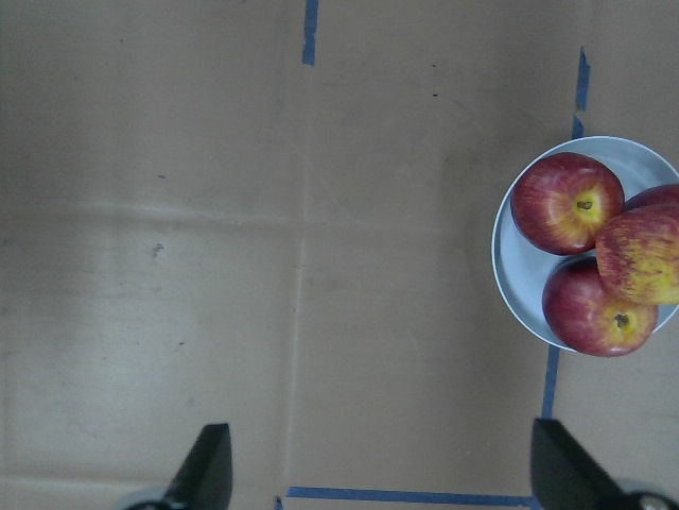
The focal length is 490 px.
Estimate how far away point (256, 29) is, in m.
0.40
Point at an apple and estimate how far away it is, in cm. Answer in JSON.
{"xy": [569, 193], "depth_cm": 35.6}
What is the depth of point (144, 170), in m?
0.41
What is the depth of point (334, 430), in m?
0.44
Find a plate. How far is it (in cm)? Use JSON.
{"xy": [522, 268], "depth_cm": 42.4}
